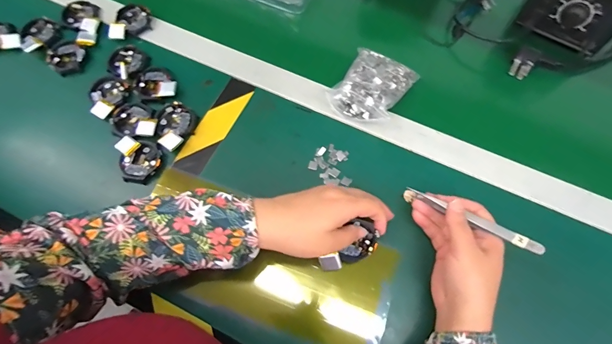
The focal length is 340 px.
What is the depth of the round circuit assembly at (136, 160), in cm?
40.9
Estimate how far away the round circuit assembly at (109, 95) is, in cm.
43.8
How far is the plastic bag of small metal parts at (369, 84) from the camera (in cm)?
43.4
